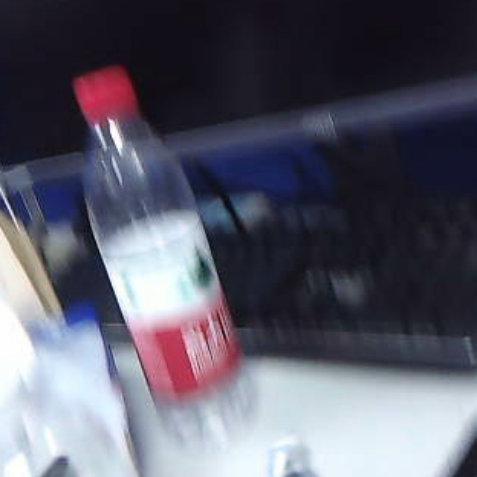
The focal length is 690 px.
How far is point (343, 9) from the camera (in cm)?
47.1
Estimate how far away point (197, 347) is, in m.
0.414
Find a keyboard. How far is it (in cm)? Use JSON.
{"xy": [401, 282], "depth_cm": 46.1}
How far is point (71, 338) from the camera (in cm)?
48.3
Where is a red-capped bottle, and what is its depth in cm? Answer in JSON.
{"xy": [146, 220], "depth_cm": 39.2}
